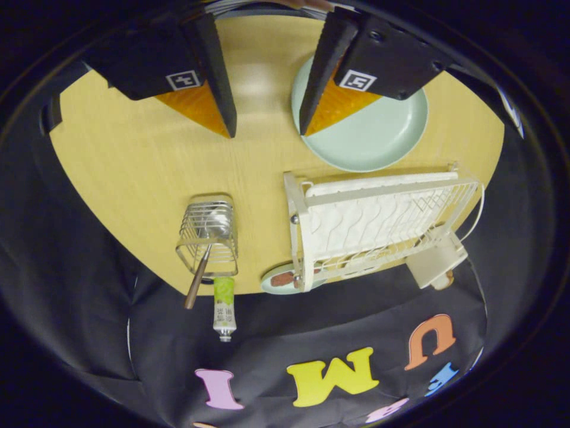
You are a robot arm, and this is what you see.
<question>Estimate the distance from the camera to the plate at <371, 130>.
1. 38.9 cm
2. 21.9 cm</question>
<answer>2.</answer>
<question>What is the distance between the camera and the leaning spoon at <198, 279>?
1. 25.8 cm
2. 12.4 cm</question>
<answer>1.</answer>
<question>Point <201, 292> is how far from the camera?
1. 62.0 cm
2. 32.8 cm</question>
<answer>1.</answer>
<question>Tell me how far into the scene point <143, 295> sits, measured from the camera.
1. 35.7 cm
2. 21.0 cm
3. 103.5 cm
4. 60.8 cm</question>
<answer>4.</answer>
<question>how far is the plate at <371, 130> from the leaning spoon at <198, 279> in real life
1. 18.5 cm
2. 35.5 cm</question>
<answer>2.</answer>
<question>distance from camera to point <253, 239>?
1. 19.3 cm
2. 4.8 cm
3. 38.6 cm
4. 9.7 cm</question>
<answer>3.</answer>
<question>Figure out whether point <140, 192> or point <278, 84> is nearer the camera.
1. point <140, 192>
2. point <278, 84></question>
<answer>2.</answer>
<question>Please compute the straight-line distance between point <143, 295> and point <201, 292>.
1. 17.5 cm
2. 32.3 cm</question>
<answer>2.</answer>
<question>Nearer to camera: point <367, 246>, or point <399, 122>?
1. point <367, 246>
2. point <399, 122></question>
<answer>2.</answer>
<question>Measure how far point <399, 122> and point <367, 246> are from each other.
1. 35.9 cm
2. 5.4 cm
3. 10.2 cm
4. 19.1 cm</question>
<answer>1.</answer>
